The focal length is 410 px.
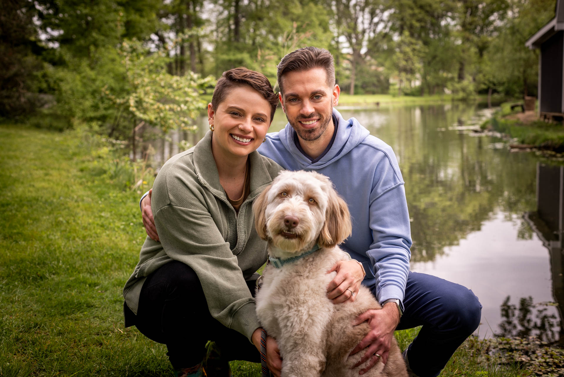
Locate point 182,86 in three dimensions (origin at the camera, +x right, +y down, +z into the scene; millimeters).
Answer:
(-2582, -2647, 10547)

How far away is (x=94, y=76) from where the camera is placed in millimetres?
14594

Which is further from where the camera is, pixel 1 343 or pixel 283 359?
pixel 1 343

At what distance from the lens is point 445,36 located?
52.4m

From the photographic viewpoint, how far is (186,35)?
39.3ft

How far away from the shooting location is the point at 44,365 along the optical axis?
9.47ft

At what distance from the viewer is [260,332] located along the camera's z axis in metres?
2.39

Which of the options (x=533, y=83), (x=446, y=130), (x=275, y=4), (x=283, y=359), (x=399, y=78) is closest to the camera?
(x=283, y=359)

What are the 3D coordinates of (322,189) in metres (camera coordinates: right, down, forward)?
(0.25, 0.01, 2.48)

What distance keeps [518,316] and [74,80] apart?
52.7 ft

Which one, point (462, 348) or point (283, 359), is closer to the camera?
point (283, 359)

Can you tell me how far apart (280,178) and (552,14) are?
84.6 feet

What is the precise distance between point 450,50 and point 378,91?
9.70 metres

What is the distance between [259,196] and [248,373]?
1.49 meters

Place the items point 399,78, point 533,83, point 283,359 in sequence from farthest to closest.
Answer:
point 399,78 → point 533,83 → point 283,359

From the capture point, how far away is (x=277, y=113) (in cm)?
2417

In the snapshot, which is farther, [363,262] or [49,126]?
[49,126]

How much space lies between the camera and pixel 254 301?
254cm

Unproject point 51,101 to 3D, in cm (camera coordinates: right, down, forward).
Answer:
(-1163, -441, 2058)

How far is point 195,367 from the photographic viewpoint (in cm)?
269

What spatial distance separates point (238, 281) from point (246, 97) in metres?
1.19

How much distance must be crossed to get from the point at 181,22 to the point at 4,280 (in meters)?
36.5

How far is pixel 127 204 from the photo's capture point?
7.07 m
